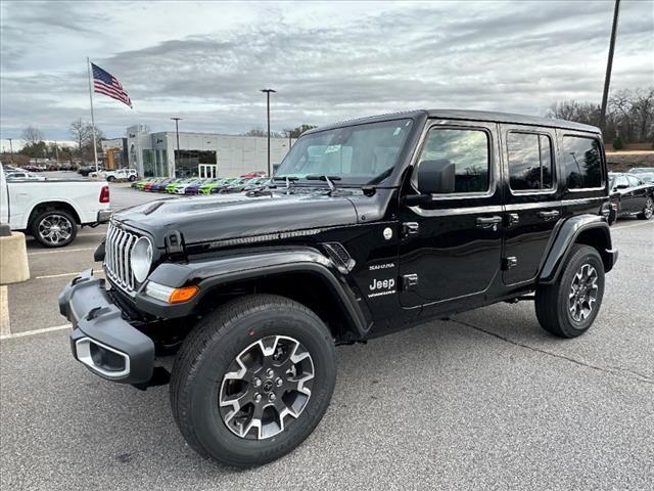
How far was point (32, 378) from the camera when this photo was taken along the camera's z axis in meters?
3.62

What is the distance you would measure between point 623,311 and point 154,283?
199 inches

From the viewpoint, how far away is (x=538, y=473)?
2.46 m

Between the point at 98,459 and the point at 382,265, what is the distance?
6.44 ft

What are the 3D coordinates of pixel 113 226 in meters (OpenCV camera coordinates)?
(-1.41, -0.12, 3.12)

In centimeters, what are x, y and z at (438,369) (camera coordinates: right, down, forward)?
(89, 98, 373)

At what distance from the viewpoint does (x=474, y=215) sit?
3.38 meters

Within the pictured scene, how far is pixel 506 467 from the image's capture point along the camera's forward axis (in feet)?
8.20

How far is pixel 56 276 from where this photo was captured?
7.07m

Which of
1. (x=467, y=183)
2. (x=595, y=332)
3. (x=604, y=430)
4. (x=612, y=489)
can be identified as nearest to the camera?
(x=612, y=489)

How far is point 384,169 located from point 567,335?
8.09 ft

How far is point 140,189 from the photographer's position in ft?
134

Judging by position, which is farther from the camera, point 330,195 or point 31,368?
point 31,368

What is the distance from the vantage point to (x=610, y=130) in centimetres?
6188

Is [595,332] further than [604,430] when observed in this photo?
Yes

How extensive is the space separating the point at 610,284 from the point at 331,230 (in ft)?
17.4

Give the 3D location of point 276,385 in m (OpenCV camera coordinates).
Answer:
(-0.28, 0.76, 2.57)

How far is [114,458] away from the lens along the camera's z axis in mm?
2637

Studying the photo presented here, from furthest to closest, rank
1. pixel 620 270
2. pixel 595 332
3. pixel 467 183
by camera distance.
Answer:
1. pixel 620 270
2. pixel 595 332
3. pixel 467 183

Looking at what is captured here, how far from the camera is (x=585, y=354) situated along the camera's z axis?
3977 mm

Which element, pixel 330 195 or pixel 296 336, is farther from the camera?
pixel 330 195

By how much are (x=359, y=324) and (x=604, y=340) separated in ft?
9.15

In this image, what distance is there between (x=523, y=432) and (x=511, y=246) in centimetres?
142
